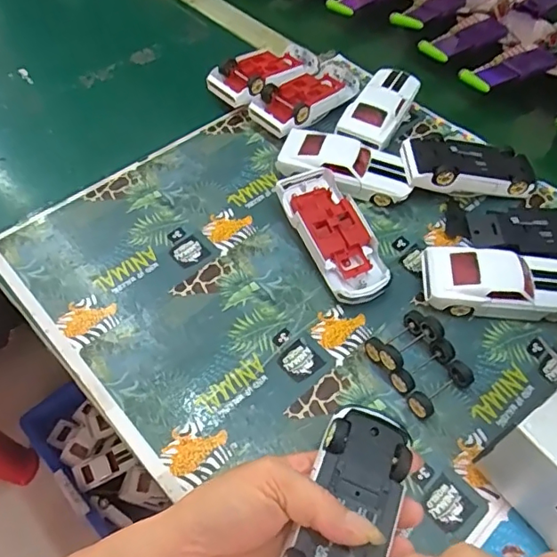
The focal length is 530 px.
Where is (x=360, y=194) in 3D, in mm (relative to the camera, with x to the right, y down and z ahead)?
(78, -79, 499)

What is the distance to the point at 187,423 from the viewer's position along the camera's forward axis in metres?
0.377

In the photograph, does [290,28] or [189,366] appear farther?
[290,28]

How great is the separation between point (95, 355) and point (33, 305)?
0.073 m

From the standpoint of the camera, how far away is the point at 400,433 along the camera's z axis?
0.322 meters

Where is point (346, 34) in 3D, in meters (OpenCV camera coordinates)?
(0.096, -0.344, 0.745)

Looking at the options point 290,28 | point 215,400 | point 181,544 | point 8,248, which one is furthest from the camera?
point 290,28

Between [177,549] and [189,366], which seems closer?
[177,549]

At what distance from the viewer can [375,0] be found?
698mm

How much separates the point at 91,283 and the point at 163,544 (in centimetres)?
23.7

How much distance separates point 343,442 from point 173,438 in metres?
0.127

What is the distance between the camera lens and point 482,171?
1.610 feet

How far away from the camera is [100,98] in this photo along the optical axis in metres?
0.603

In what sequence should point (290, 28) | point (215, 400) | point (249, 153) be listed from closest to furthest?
point (215, 400) → point (249, 153) → point (290, 28)

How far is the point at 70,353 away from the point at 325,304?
0.672 ft

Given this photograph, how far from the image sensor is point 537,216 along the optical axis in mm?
482

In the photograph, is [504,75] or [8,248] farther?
[504,75]

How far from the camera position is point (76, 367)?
0.401 metres

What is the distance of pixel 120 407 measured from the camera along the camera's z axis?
0.382 m

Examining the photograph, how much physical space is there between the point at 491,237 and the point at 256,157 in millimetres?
238

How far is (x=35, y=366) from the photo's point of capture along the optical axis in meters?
1.096

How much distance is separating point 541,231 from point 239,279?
27.1cm

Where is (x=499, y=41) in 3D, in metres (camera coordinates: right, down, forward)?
(0.270, -0.289, 0.645)
